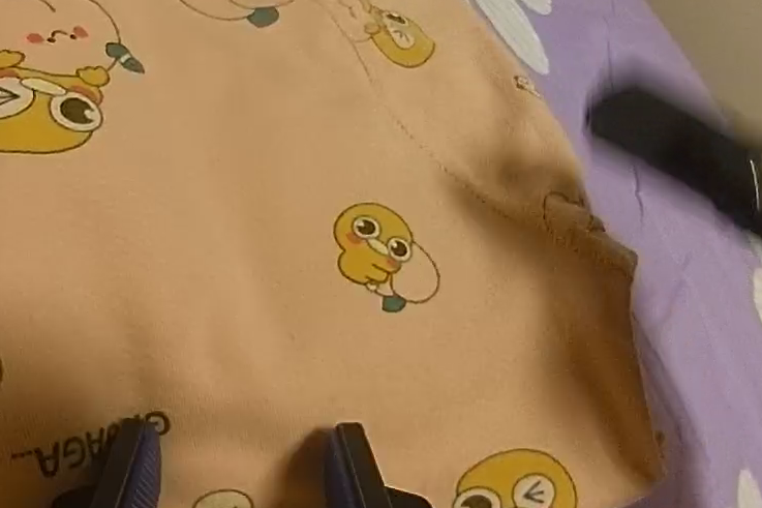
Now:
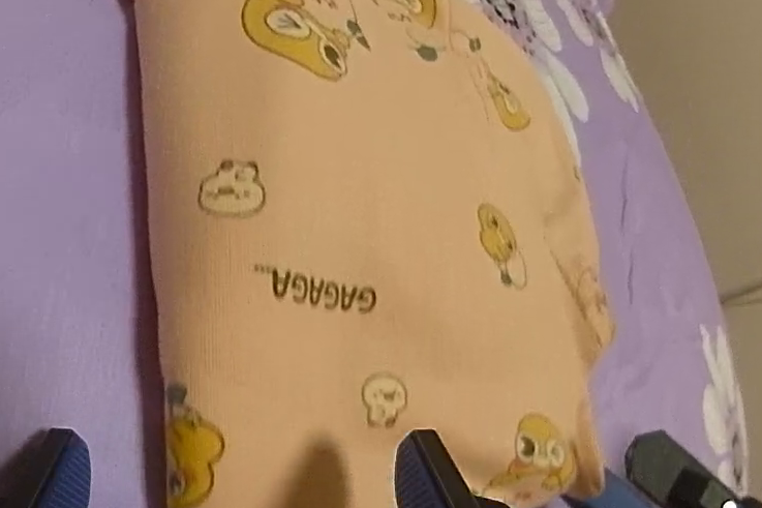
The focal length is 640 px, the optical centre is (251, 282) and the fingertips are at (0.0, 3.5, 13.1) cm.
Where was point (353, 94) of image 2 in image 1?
[108, 153]
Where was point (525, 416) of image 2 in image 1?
[469, 469]
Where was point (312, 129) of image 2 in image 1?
[40, 240]
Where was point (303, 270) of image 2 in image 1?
[72, 431]
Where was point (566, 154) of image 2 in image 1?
[502, 68]
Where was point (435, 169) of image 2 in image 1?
[269, 195]
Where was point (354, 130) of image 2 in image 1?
[119, 207]
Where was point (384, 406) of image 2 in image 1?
out of view
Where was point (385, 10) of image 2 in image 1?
out of view
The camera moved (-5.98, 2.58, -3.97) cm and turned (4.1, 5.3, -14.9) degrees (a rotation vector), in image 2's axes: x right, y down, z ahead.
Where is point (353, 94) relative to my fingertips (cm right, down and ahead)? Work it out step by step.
Match in image 1: (108, 153)
Lens distortion: small
With the camera's turn undone = (108, 153) rotated by (-4.1, -5.3, 14.9) degrees = (80, 157)
Parallax in x = 80 − 353 = -273 px
Pixels from centre = 80 − 251 = -171 px
Depth = (focal length × move right − pixels from centre × move ahead) / parallax = (640 × (-5.98) − (-171) × (-3.97)) / (-273) = (-3827.2 − 678.87) / (-273) = -4506.07 / (-273) = 16.5 cm
Right of the camera ≈ 2.7 cm
Down from the camera ≈ -5.0 cm
From the fingertips = (right, down, depth) − fingertips = (2.7, -5.0, 16.5) − (0.0, 3.5, 13.1) = (2.7, -8.5, 3.4) cm
Between the fingers? no
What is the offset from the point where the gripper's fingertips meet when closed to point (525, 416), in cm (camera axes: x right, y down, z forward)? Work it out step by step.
Match in image 1: (469, 469)
Lens distortion: too large to triangulate
Depth by eye ≈ 17.6 cm
Right of the camera ≈ 8.2 cm
Down from the camera ≈ 4.0 cm
From the fingertips = (right, down, depth) − fingertips = (8.2, 4.0, 17.6) − (0.0, 3.5, 13.1) = (8.2, 0.5, 4.5) cm
Between the fingers? no
